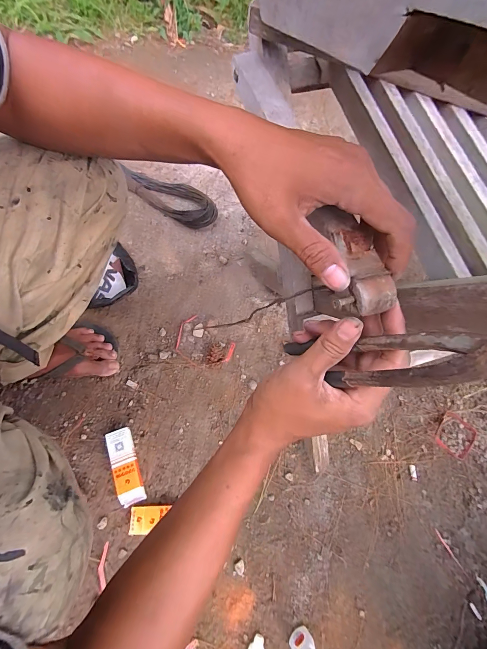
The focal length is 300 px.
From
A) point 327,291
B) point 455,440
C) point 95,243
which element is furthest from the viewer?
point 455,440

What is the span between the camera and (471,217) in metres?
0.275

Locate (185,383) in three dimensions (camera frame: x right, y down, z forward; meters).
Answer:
(-0.119, 0.118, 0.615)

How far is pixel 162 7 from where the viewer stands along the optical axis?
1.181 meters

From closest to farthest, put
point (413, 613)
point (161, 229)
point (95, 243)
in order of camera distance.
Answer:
point (95, 243) < point (413, 613) < point (161, 229)

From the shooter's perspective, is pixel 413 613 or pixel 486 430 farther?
pixel 486 430

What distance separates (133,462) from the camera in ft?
1.741

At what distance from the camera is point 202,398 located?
0.606 meters

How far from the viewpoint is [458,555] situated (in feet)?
1.762

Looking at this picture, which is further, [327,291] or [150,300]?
[150,300]

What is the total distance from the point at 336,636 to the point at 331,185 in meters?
0.634

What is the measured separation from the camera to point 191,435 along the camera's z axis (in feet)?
1.892

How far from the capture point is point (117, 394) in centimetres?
59.8

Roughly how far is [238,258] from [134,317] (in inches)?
11.11

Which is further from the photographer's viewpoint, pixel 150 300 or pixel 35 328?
pixel 150 300

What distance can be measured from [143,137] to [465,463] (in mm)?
740

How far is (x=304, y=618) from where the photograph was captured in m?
0.485

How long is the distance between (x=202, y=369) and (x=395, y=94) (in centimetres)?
51.8

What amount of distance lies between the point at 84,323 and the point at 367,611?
70.2 centimetres

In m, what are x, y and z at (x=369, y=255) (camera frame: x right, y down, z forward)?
(0.095, -0.053, 0.232)

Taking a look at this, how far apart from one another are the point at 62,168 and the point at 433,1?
1.083 feet

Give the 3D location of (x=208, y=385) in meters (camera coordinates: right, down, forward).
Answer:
(-0.074, 0.123, 0.618)

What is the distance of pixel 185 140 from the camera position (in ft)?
0.737
